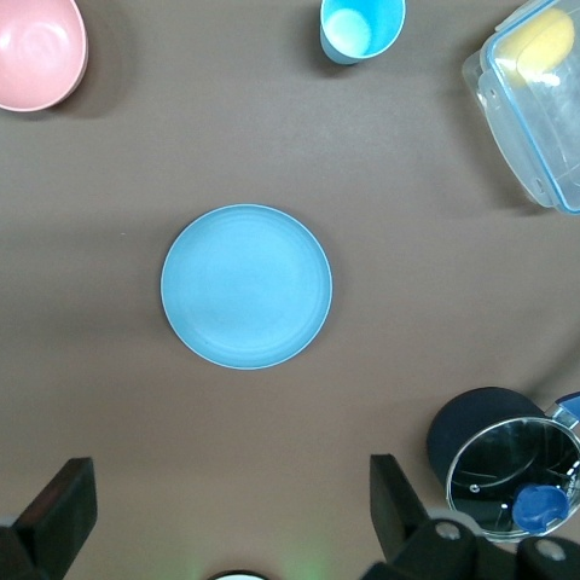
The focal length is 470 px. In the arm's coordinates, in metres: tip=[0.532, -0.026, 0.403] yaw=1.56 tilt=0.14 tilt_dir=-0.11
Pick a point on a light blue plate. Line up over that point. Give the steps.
Light blue plate: pixel (247, 284)
Spot straight below the gripper: (257, 256)
Gap right in the image ≈ -0.013 m
Gap up in the image ≈ -0.035 m
Image right, in the arm's axes = (cos(yaw), sin(yaw)) = (cos(1.56), sin(1.56)) = (0.011, 1.000)
Image up, in the arm's axes = (-sin(yaw), cos(yaw)) = (-1.000, 0.011)
Move = gap right · image right + gap up · image up = -0.013 · (0.011, 1.000) + (-0.035) · (-1.000, 0.011) = (0.035, -0.013) m
Goal = tip + move = (0.532, -0.026) + (0.035, -0.013) = (0.567, -0.039) m
Distance to move = √(0.035² + (-0.013)²) = 0.037 m
Lined up to begin with (within 0.02 m)? 0.037 ≥ 0.02, so no
